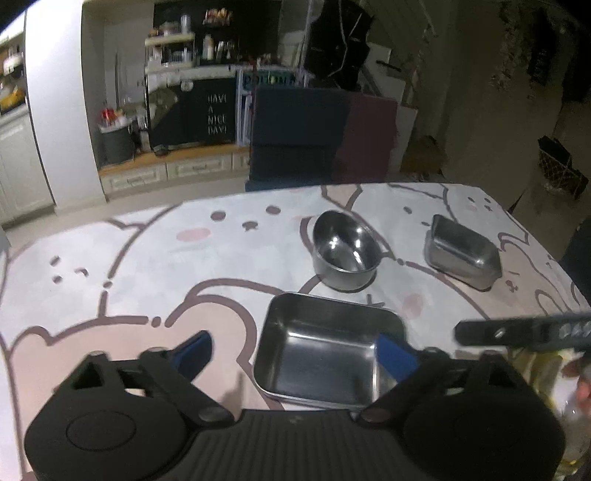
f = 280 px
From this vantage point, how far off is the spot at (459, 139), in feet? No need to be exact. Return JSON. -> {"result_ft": 8}
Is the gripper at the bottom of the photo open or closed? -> The gripper is open.
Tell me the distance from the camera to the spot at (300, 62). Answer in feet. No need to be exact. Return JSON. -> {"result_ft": 5}
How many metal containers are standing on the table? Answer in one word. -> Three
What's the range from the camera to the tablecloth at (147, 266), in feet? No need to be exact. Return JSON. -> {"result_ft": 1}
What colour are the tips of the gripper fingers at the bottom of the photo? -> The fingertips are blue.
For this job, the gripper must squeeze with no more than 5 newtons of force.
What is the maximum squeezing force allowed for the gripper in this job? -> The maximum squeezing force allowed is 5 newtons.
